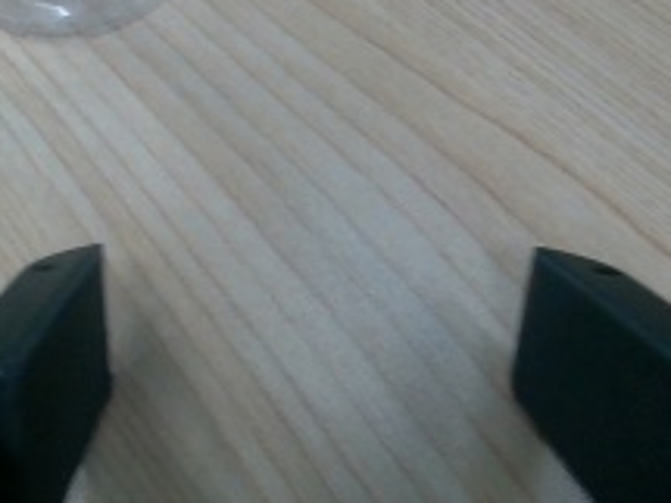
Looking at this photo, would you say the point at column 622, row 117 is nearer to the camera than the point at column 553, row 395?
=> nope
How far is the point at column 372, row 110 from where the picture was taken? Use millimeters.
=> Close to 136 millimeters.
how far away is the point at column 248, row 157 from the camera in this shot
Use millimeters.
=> The depth is 128 millimeters.
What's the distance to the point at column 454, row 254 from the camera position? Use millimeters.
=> The point at column 454, row 254 sits about 123 millimeters away.
